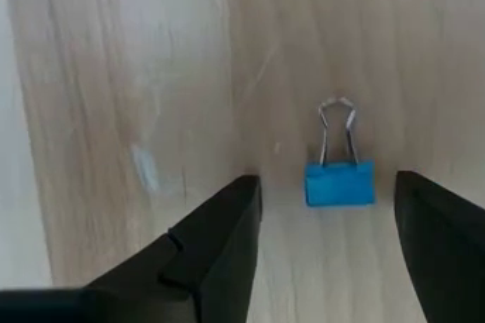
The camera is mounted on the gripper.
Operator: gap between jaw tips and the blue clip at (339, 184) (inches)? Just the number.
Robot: 0.4
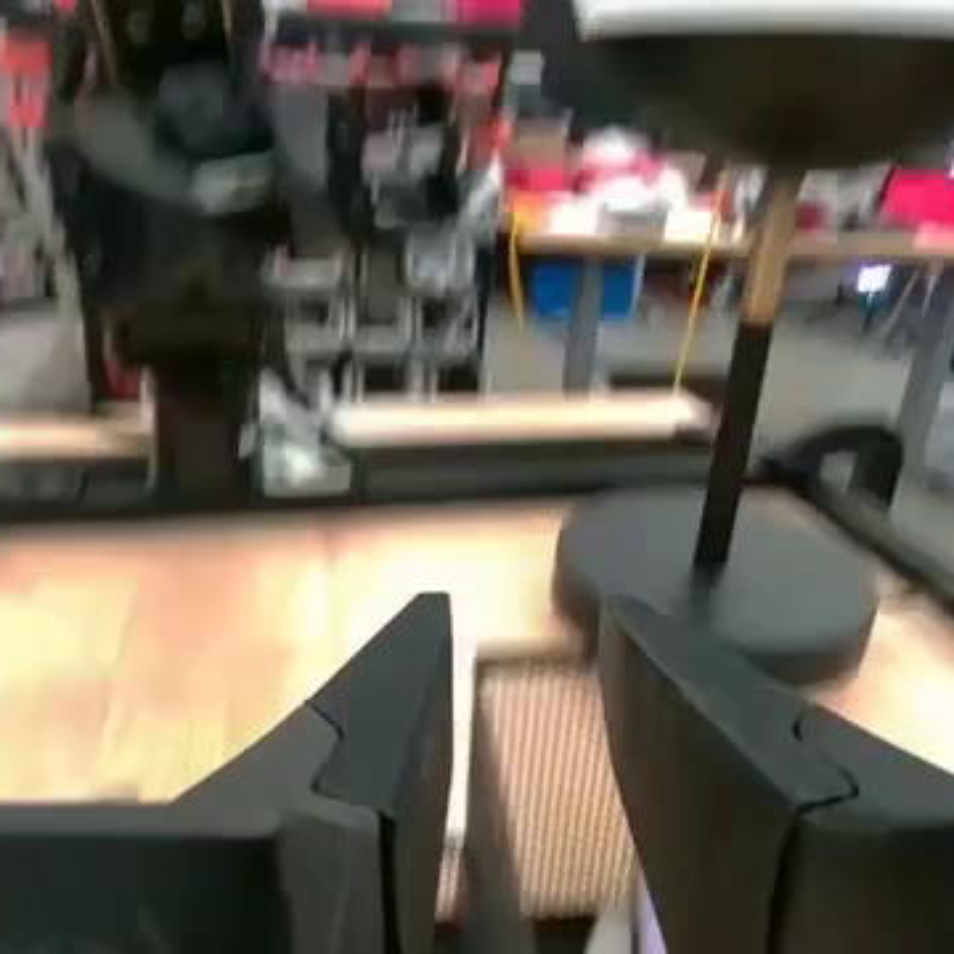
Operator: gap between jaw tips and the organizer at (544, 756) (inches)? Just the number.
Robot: 5.0
